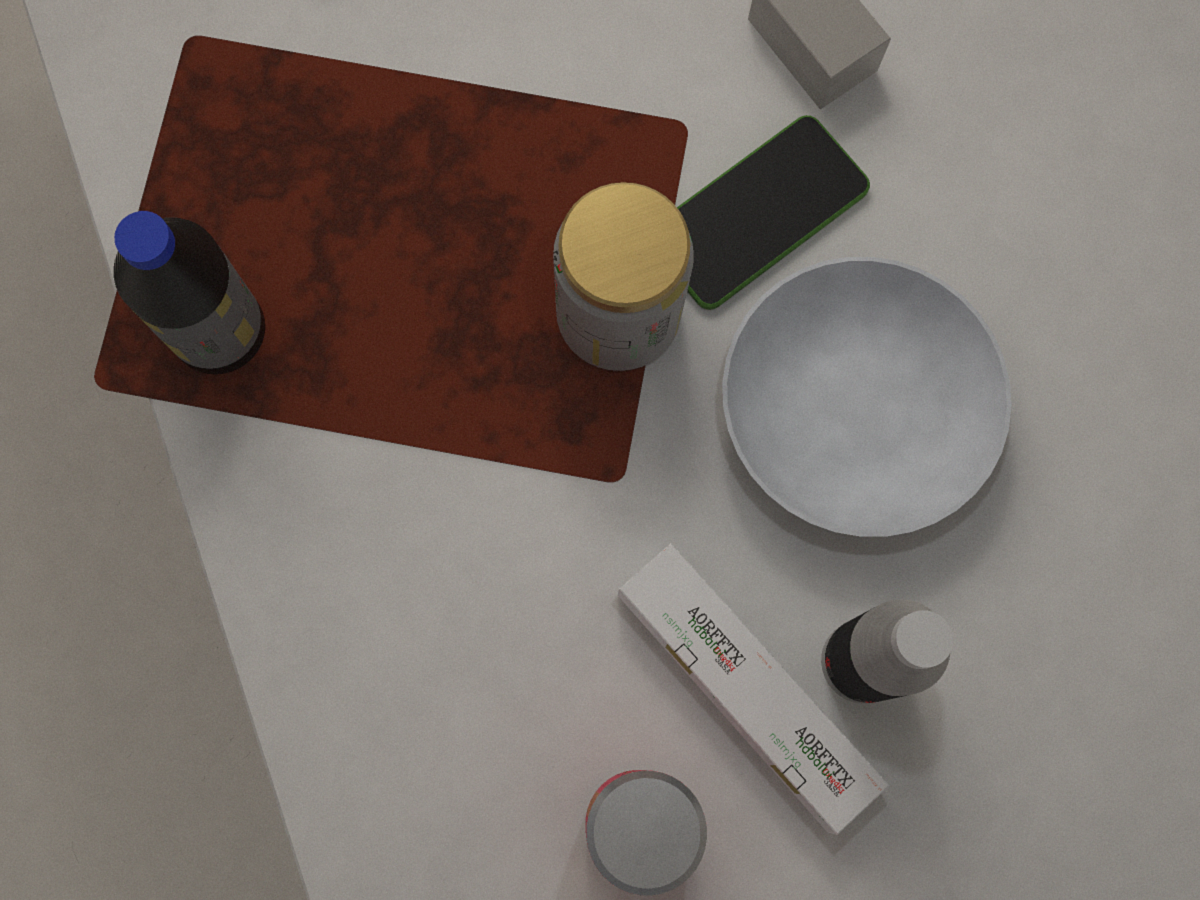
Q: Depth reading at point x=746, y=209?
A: 97.6 cm.
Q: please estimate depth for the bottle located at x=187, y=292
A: 82.9 cm.
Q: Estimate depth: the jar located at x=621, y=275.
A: 83.4 cm.
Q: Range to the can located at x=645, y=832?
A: 77.8 cm.
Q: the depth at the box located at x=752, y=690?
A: 88.0 cm.
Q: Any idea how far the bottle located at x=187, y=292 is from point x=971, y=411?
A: 49.7 cm.
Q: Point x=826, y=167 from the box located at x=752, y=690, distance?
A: 36.2 cm.
